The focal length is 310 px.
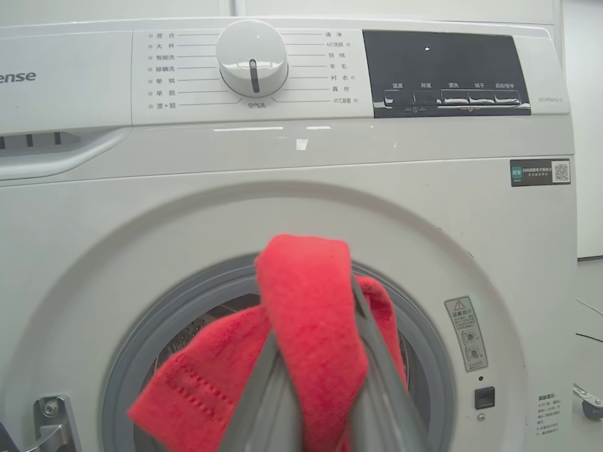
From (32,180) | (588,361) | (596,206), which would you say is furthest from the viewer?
(596,206)

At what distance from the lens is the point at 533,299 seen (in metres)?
0.26

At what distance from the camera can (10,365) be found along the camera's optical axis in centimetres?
24.1

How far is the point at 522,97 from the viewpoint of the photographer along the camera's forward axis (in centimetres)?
25.4

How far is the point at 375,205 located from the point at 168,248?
0.17m

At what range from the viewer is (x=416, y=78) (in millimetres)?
254

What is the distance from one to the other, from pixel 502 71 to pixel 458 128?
2.87 inches

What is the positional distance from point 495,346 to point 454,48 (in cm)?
27.9

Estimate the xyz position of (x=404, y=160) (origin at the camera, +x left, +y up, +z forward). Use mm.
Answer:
(-85, 54, 248)

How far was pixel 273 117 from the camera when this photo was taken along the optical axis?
0.25 metres

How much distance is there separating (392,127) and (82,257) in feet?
0.86

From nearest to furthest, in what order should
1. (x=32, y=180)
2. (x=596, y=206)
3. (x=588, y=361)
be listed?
1. (x=32, y=180)
2. (x=588, y=361)
3. (x=596, y=206)

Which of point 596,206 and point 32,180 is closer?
point 32,180

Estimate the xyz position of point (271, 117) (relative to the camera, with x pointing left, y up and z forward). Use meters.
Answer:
(0.023, 0.085, 0.247)

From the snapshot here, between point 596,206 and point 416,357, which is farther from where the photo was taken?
point 596,206

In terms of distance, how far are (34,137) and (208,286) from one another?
17.7 cm

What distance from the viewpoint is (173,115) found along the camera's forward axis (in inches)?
9.68

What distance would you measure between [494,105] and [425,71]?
67 millimetres

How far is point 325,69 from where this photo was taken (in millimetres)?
253

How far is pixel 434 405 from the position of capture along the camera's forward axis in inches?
10.71

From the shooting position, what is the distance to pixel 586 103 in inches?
89.06

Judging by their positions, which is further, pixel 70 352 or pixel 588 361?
pixel 588 361

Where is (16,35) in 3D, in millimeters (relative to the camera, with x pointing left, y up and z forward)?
(222, 149, 250)
